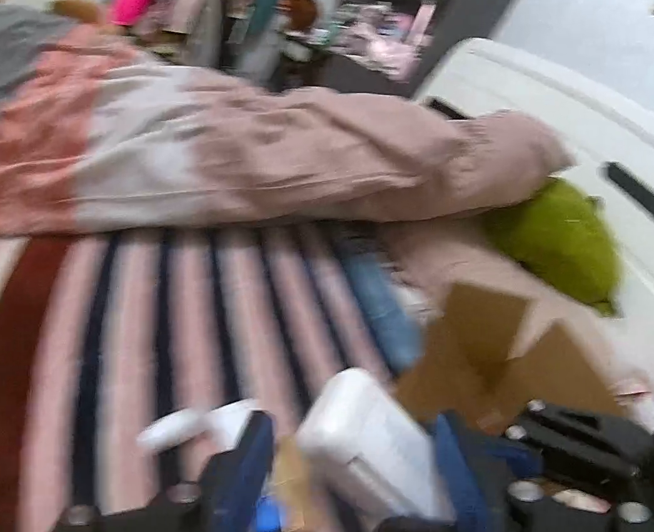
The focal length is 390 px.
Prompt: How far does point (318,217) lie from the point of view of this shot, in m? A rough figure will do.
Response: It's 0.66 m away.

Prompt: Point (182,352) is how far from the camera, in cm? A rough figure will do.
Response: About 35 cm.

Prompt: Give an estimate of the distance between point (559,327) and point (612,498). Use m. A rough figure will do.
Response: Close to 0.27 m.

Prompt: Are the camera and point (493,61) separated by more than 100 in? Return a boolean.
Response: false

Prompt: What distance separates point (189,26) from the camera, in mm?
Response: It's roughly 1968 mm from the lens.

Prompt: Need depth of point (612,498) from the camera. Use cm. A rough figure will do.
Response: Looks like 10 cm.

